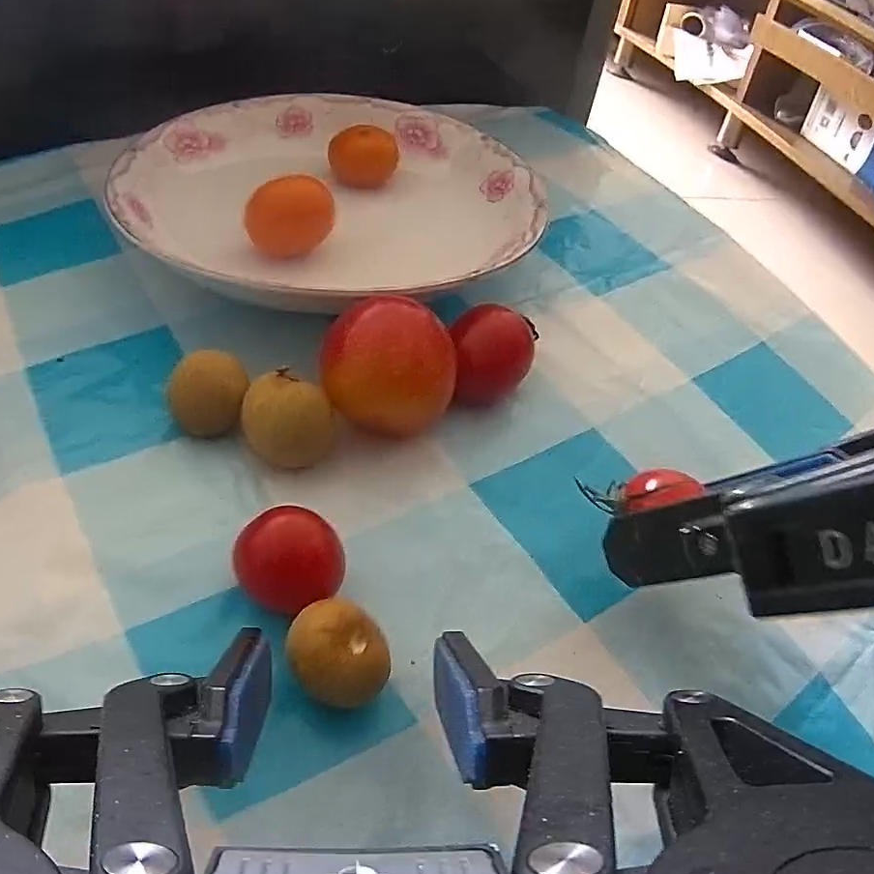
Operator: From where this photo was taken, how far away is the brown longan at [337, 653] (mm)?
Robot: 158
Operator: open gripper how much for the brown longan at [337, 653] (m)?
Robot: 0.022
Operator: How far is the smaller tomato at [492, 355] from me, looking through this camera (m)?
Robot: 0.231
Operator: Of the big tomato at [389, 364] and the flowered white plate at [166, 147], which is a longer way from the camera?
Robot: flowered white plate
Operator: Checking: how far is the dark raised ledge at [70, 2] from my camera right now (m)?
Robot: 0.278
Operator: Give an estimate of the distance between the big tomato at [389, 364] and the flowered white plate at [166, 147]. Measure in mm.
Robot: 180
